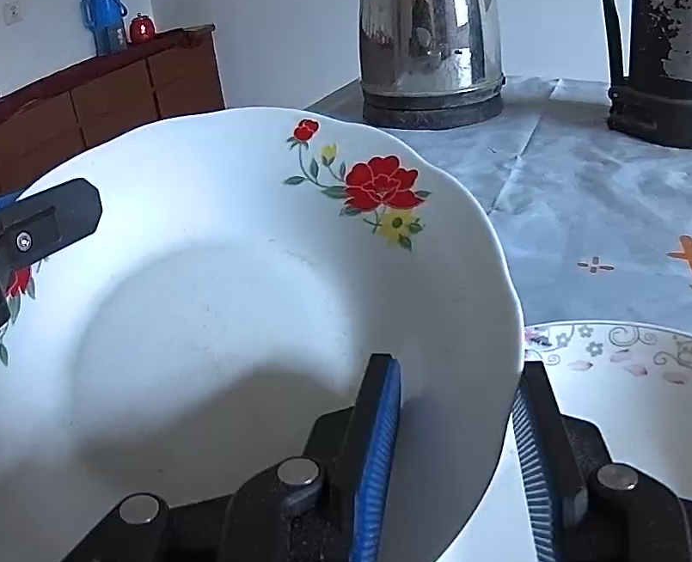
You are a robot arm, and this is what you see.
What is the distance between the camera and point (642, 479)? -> Approx. 70 millimetres.
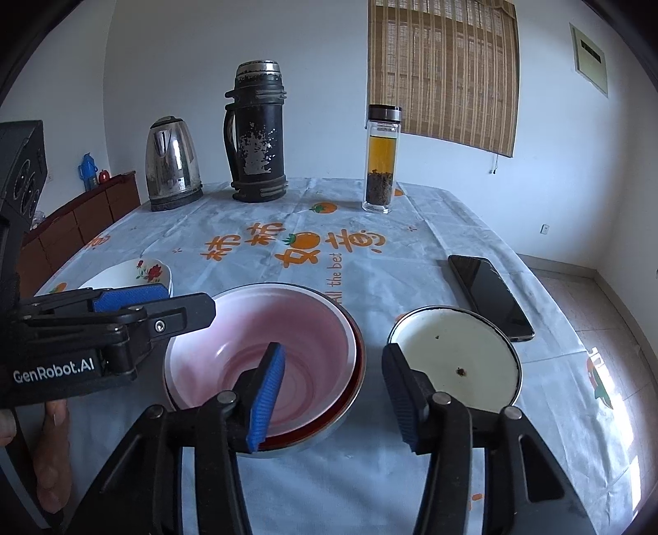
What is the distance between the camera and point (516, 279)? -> Approx. 311 millimetres.
